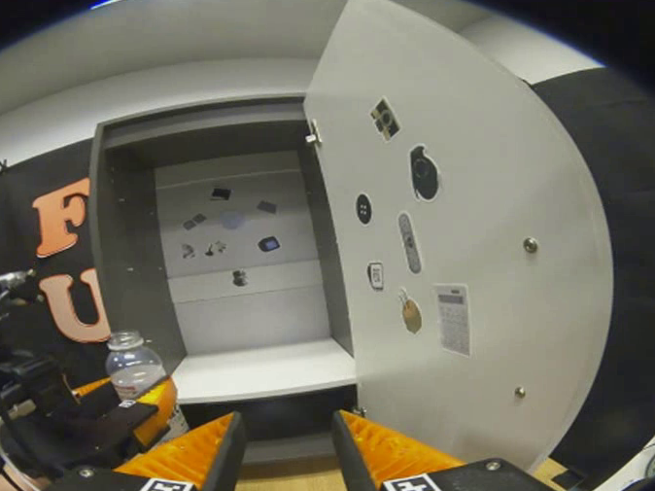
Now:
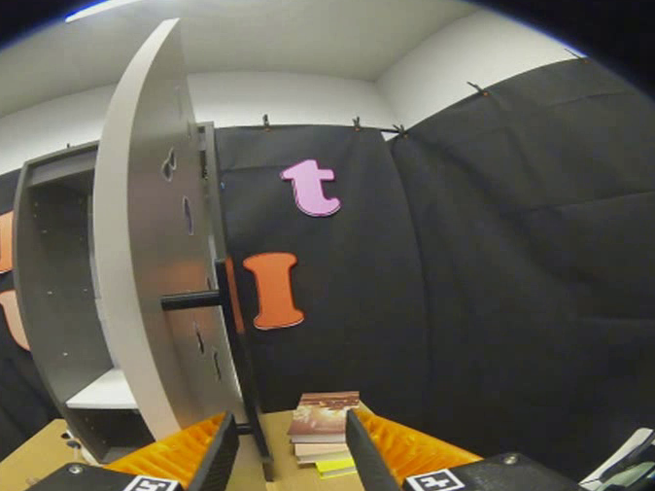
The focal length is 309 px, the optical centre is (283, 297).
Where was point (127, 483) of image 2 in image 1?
on the gripper
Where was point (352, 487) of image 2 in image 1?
hidden
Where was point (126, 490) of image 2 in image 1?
on the gripper
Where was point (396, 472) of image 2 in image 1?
on the gripper
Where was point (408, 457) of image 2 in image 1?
on the gripper
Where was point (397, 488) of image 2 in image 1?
on the gripper
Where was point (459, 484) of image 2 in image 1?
on the gripper
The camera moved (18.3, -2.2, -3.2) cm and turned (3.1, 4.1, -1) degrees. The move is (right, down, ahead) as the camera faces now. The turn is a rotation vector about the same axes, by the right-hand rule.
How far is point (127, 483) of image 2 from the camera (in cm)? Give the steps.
In image 1: it moves with the camera, so can't triangulate
Depth ≈ 6.6 cm
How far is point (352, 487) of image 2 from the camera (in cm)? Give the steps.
In image 1: hidden, so can't triangulate
Depth ≈ 52.2 cm
